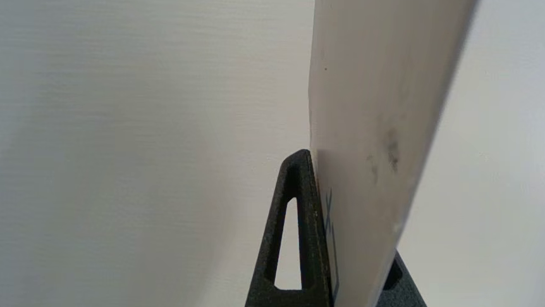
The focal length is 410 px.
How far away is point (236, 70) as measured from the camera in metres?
0.176

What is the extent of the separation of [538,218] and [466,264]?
183mm

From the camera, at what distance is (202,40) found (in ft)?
0.533

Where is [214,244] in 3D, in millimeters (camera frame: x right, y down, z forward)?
(-28, 44, 194)

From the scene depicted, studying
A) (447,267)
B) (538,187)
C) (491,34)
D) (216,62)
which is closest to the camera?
(216,62)

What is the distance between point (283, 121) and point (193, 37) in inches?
2.41

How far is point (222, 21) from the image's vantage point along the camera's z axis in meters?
0.166

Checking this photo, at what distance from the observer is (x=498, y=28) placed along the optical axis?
312 millimetres

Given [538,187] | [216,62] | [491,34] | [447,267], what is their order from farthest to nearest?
[538,187]
[447,267]
[491,34]
[216,62]

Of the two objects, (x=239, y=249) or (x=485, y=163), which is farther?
(x=485, y=163)

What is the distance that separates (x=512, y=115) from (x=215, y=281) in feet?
1.045

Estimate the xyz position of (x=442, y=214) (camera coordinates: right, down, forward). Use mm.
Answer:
(145, 52, 340)

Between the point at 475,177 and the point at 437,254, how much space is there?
0.077 meters

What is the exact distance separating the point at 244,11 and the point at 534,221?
0.518 metres

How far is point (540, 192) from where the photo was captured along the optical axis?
0.494 m

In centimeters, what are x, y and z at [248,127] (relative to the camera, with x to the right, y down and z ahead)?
(-1.1, -1.2, 18.8)

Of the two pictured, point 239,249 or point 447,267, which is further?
point 447,267

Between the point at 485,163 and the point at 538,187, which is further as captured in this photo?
the point at 538,187

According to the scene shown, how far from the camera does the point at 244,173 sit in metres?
0.194

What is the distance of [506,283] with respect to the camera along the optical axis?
0.524m

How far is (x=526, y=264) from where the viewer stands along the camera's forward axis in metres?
0.556

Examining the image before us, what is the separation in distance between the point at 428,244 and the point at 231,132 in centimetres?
23.8

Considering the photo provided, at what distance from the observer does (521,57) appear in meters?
0.354
